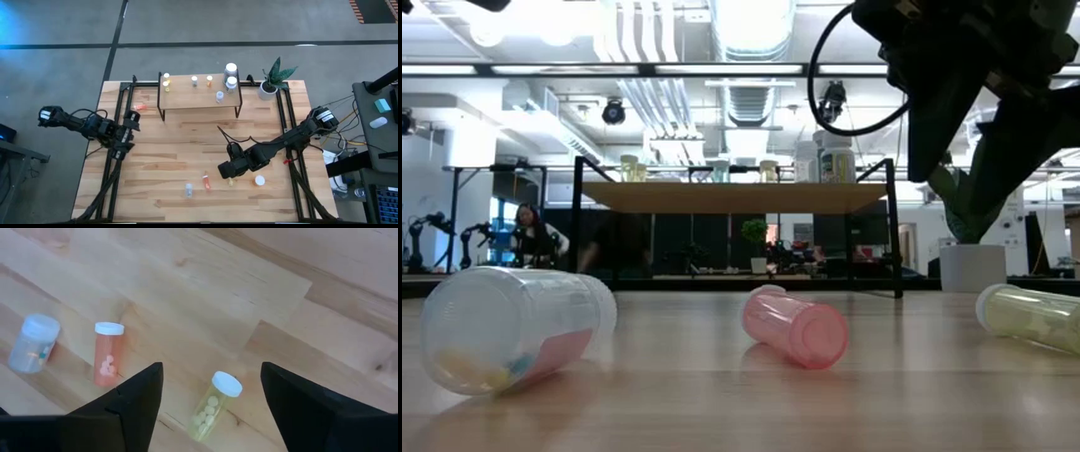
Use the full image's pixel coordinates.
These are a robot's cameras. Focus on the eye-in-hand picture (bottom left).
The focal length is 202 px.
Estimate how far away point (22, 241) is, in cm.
23.9
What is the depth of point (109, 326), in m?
0.20
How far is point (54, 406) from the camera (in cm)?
25.4
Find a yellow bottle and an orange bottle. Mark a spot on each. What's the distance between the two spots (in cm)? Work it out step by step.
Yellow bottle: pixel (213, 398), depth ≈ 18.8 cm
Orange bottle: pixel (107, 356), depth ≈ 20.6 cm
Offset across the image ≈ 11.4 cm
Depth offset = 20.6 - 18.8 = 1.8 cm
Distance = √(offset across the image² + depth offset²) = √(11.4² + 1.8²) = 11.5 cm
